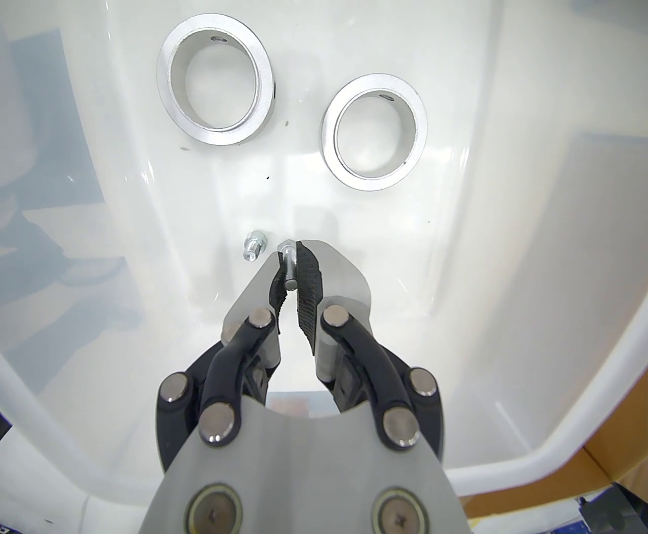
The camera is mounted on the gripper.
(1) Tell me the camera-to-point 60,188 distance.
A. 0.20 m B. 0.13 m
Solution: B. 0.13 m
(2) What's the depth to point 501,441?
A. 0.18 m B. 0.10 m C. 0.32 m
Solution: B. 0.10 m
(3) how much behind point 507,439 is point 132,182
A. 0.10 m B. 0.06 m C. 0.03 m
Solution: C. 0.03 m
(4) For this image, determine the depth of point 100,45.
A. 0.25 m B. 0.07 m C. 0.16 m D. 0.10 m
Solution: D. 0.10 m
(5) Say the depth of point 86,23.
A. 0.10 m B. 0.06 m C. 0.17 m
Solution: A. 0.10 m
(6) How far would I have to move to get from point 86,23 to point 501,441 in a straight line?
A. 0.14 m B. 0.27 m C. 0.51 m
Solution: B. 0.27 m
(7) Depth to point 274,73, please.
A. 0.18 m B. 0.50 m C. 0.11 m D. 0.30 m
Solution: C. 0.11 m
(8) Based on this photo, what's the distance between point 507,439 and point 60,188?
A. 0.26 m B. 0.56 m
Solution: A. 0.26 m
